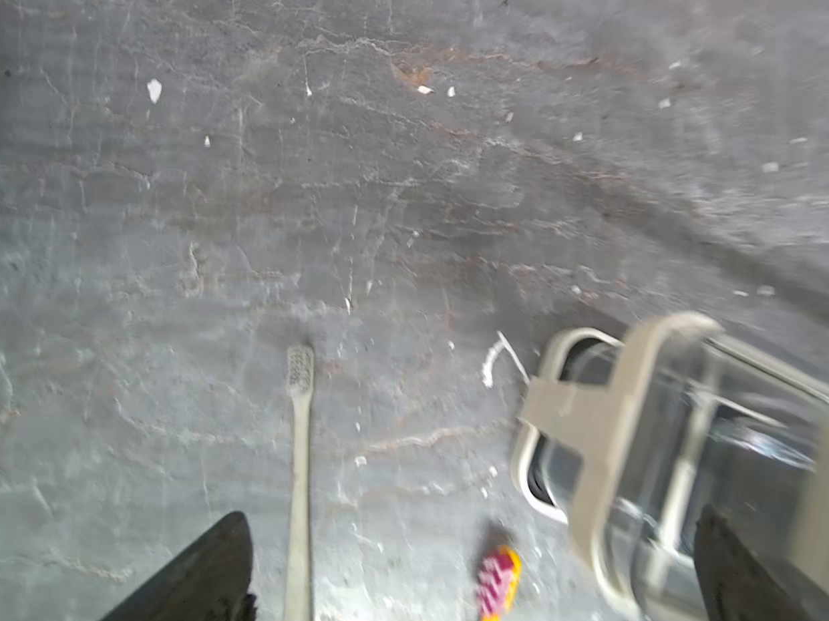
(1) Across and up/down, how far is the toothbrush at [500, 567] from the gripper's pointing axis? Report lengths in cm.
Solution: Right: 1.1 cm; down: 10.9 cm.
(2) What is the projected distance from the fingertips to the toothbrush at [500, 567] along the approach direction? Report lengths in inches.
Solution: 2.6 in.
